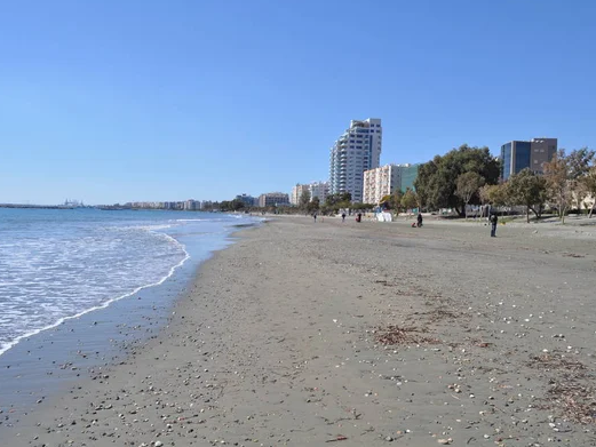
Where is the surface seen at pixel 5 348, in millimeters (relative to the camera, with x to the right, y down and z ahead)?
(-4153, 1769, 6949)

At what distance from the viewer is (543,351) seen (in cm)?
615

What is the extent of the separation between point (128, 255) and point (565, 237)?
28319 mm

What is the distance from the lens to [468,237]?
35.3 m

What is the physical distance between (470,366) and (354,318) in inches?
116

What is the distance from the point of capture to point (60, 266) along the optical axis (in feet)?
54.8

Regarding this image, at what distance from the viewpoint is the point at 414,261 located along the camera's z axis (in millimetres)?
18136

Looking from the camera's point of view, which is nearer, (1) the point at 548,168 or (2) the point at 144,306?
(2) the point at 144,306

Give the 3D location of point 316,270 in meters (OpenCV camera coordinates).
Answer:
(0.58, 1.48, 15.37)

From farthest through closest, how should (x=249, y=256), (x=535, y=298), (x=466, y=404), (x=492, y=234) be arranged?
(x=492, y=234), (x=249, y=256), (x=535, y=298), (x=466, y=404)

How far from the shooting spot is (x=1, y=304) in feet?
32.8

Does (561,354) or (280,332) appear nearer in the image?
(561,354)

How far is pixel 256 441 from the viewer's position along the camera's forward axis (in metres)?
3.91

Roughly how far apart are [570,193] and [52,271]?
176ft

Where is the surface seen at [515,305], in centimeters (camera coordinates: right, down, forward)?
(410, 156, 919)

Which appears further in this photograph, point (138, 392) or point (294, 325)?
point (294, 325)

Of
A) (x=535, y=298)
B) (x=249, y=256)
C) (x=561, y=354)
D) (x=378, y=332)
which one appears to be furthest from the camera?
(x=249, y=256)

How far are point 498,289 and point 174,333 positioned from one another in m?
7.39

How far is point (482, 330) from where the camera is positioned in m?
7.29

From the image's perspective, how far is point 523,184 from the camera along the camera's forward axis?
5708 cm

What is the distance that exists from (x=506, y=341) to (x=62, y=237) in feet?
113

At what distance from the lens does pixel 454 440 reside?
3821mm

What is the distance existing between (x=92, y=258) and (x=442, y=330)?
16.1m
